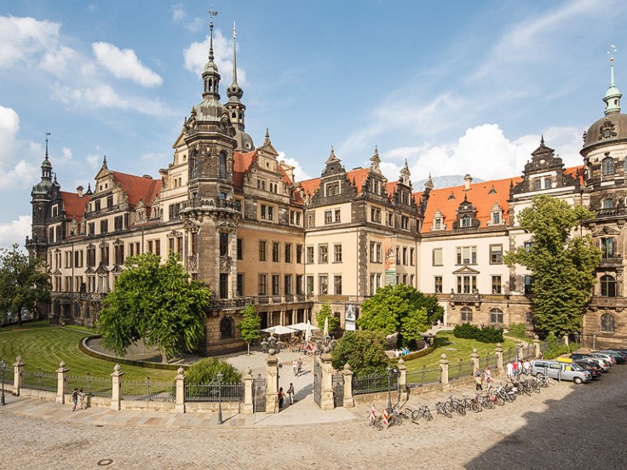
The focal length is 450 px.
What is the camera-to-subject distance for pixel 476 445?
775 inches

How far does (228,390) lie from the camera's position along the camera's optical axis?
25269 mm

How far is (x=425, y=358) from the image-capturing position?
37.8m

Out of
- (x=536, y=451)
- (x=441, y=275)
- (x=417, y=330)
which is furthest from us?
(x=441, y=275)

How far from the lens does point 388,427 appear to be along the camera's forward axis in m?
22.2

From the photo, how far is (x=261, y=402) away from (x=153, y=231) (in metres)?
32.7

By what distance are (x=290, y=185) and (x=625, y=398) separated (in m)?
38.1

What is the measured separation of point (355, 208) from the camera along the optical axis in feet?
163

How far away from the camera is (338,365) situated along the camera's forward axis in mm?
28502

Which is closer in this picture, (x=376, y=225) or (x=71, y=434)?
(x=71, y=434)

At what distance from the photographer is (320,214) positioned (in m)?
52.9

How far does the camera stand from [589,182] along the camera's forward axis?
150 ft

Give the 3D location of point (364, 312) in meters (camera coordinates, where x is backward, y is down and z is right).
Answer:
(-41.46, 7.14, 4.72)

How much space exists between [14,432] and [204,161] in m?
26.6

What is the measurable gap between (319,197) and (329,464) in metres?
37.5

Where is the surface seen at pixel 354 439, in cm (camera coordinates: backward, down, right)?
(-2083, 952, 194)

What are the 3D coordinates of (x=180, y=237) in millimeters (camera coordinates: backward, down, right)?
(-48260, 221, -13994)

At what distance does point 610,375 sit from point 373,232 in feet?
85.9

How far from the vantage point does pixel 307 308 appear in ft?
170

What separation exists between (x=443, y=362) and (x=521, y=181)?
31.4 m

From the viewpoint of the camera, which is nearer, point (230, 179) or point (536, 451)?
point (536, 451)

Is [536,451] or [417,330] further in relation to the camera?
[417,330]

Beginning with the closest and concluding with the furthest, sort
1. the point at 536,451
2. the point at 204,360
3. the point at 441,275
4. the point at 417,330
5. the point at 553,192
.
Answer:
the point at 536,451 → the point at 204,360 → the point at 417,330 → the point at 553,192 → the point at 441,275
